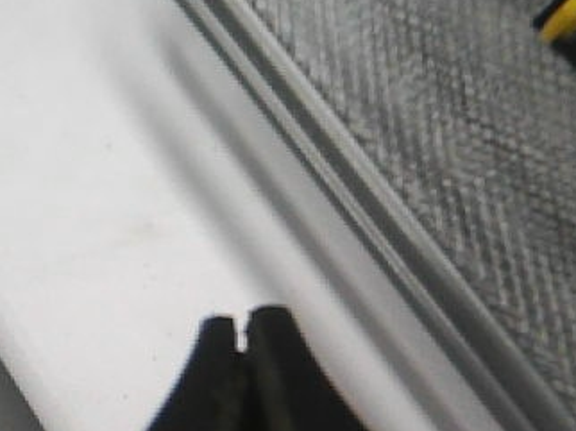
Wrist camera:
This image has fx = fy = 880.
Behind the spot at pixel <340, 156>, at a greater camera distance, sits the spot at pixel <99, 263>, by 7cm.
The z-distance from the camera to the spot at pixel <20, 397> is 24cm.
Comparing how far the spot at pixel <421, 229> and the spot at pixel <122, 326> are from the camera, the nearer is the spot at pixel <421, 229>.
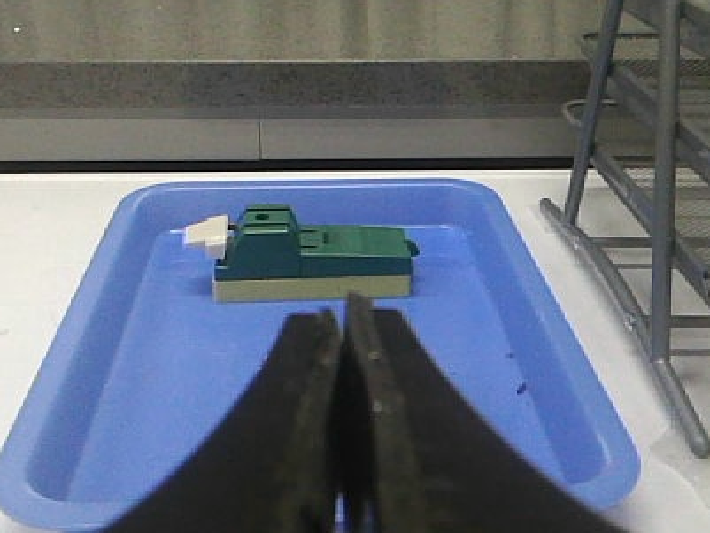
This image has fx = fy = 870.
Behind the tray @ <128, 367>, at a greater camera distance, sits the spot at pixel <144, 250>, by 10cm.
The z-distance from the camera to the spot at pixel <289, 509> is 7cm.
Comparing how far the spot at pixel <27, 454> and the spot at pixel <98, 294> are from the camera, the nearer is the spot at pixel <27, 454>.
